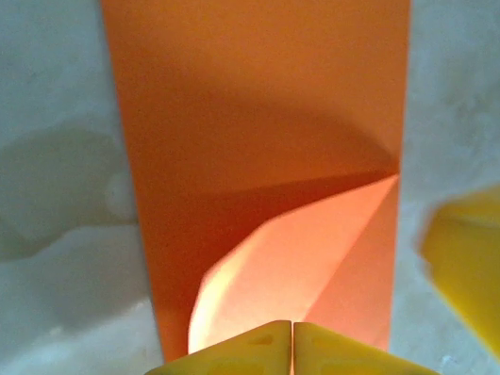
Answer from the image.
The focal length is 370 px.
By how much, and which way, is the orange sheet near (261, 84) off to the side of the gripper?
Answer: left: 0.9 cm
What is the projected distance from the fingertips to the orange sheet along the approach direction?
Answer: approximately 4.0 cm
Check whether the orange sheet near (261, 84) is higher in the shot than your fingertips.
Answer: yes
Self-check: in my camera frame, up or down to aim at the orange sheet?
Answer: up
